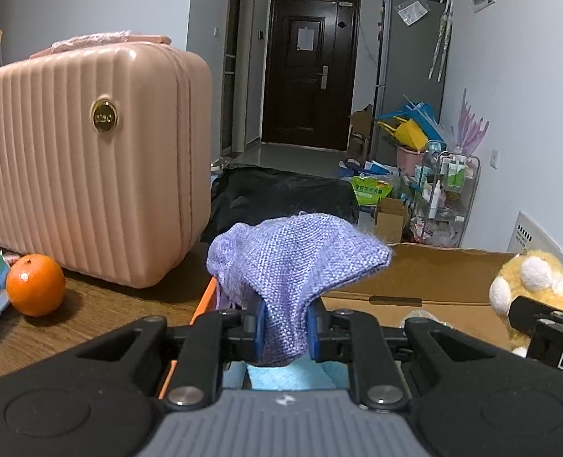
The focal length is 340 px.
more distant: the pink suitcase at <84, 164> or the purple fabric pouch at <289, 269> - the pink suitcase
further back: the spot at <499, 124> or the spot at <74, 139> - the spot at <499, 124>
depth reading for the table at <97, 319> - 28 cm
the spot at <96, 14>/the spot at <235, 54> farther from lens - the spot at <235, 54>
